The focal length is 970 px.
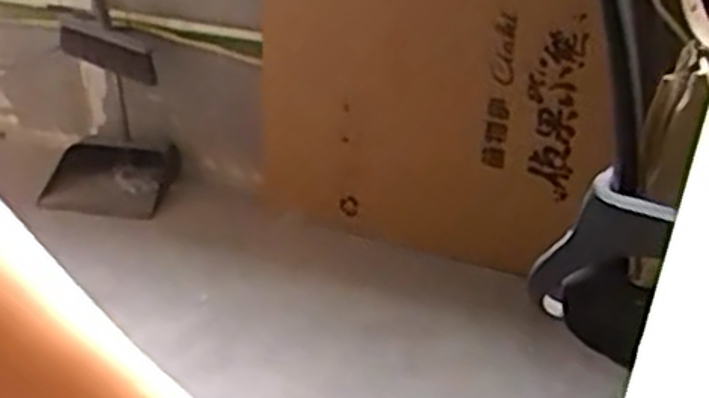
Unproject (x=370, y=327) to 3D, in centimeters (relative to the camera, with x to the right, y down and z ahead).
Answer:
(3.3, 27.1, 202.5)

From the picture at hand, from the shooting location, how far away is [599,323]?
45.36 inches

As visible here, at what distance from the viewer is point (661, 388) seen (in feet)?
3.731

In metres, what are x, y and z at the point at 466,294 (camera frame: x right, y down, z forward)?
(0.243, 0.208, 2.087)

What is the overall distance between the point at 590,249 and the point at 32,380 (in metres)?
0.873

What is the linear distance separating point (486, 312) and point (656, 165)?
3.299ft

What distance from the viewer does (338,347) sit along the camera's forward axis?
1.854 metres

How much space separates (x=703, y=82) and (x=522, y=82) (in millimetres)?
1081

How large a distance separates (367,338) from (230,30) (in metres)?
0.900

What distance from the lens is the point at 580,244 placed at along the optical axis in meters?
1.089

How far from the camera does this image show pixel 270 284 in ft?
6.974

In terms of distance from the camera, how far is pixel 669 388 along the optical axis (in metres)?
1.127

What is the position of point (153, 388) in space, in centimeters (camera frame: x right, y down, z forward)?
(-6.0, 5.7, 28.9)

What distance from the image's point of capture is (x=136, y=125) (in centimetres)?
263.2

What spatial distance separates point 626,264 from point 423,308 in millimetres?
997

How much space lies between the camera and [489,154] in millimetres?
2099

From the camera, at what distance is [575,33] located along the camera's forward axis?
1891 millimetres

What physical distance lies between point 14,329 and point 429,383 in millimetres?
1511
